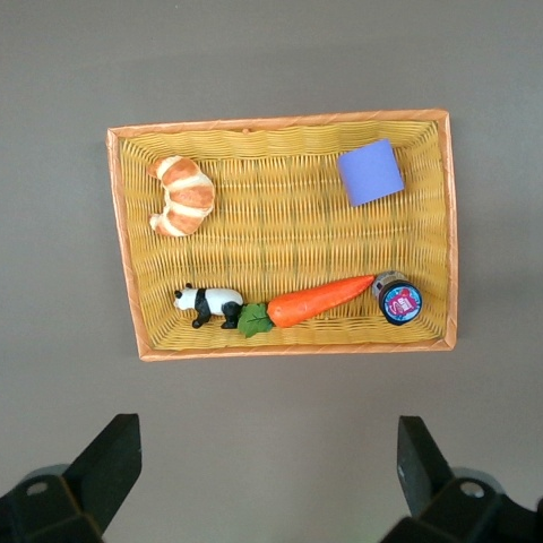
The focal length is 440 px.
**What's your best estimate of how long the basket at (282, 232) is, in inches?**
15.6

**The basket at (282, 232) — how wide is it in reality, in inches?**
10.9

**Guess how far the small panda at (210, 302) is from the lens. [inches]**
22.2

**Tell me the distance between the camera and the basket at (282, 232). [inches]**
22.7

